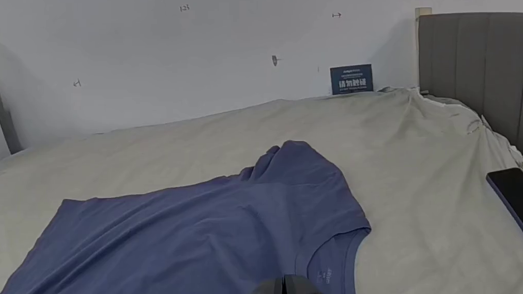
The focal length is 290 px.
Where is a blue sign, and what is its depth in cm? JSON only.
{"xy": [345, 78], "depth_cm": 118.3}
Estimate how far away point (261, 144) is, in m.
0.77
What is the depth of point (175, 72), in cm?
116.9
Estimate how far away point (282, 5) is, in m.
1.07
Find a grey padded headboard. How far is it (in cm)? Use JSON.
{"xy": [483, 59], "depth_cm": 60.6}
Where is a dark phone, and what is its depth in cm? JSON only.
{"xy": [514, 188], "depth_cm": 40.3}
